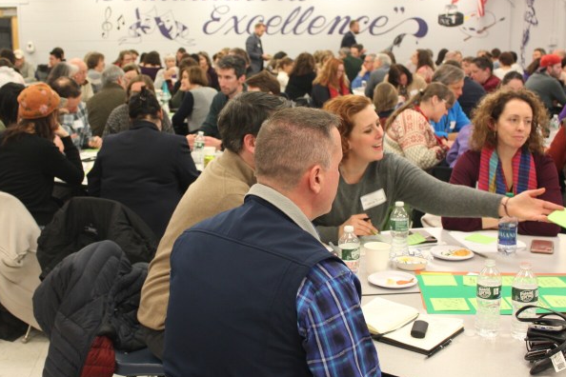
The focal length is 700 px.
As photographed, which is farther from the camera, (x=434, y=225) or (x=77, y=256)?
(x=434, y=225)

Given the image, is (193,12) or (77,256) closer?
(77,256)

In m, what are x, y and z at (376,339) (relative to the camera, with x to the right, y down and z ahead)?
(0.28, 0.45, 2.12)

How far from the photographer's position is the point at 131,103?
407 cm

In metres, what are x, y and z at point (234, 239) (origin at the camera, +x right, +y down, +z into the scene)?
(-0.11, 0.12, 1.62)

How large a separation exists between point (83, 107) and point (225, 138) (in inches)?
157

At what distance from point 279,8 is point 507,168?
1251 cm

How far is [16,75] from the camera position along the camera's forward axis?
8996mm

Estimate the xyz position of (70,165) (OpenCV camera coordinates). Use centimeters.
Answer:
(-128, -14, 424)

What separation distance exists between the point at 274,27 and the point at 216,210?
13547 mm

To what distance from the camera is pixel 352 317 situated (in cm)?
156

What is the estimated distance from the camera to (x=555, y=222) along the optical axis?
2736mm

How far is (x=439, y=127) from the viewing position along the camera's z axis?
251 inches

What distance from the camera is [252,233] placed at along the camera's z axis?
1.61 metres

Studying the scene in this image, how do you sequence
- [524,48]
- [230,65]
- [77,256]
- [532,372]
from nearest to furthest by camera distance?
[532,372]
[77,256]
[230,65]
[524,48]

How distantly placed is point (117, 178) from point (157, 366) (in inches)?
67.4

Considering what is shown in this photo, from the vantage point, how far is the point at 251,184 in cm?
252

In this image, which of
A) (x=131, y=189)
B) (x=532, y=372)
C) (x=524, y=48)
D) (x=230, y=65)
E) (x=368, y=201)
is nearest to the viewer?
(x=532, y=372)

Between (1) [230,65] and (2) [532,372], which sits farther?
(1) [230,65]

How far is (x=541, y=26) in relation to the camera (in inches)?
565

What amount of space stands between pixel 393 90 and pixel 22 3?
11.4 metres

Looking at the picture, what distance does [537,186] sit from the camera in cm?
347

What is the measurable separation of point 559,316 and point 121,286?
4.95 feet
